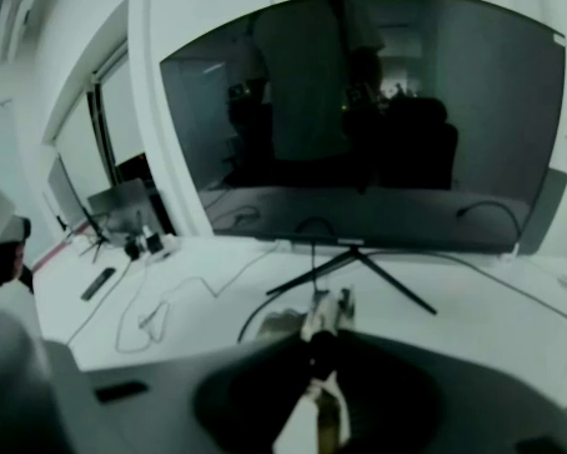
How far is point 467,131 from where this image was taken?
0.149m

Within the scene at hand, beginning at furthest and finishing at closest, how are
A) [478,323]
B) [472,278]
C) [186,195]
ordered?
[186,195] > [472,278] > [478,323]

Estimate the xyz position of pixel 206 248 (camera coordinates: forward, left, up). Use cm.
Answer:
(60.3, 25.0, -6.6)

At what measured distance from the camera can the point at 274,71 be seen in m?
0.208

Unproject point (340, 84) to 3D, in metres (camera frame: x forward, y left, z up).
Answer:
(0.189, -0.060, 0.172)

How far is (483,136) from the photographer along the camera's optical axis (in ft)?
0.459

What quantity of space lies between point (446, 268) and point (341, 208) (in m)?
0.301

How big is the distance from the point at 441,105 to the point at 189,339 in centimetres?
53.5

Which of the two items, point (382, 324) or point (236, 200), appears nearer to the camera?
point (382, 324)

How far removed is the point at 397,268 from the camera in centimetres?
35.7

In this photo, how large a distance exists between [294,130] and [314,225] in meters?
0.154

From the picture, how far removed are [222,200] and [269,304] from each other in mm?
220

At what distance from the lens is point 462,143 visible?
0.158 m

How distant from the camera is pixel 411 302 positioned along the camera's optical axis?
0.913 feet

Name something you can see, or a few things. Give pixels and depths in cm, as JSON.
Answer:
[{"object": "desk", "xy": [492, 307], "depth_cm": 20.1}]

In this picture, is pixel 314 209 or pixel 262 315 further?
pixel 262 315

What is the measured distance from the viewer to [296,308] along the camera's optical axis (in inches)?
13.19

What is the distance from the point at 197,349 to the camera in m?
0.296
